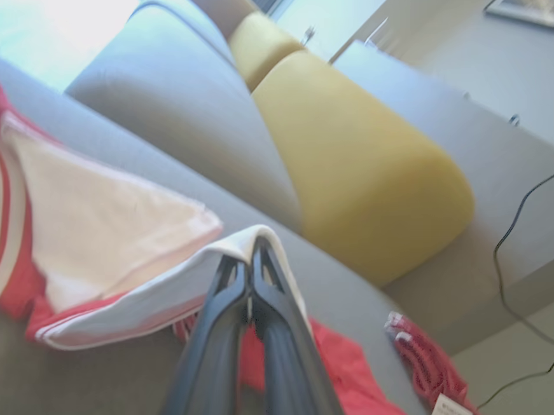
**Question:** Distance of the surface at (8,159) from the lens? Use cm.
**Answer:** I'd estimate 17.5 cm.

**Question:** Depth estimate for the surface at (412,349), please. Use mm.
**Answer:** Roughly 470 mm.

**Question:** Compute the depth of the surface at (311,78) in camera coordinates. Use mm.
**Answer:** The surface at (311,78) sits about 1265 mm away.

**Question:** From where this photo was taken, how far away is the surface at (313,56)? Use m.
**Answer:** 1.449 m, roughly.

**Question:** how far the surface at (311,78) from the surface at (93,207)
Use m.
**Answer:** I'd say 1.213 m.

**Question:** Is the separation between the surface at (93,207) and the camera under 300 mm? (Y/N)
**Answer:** Y

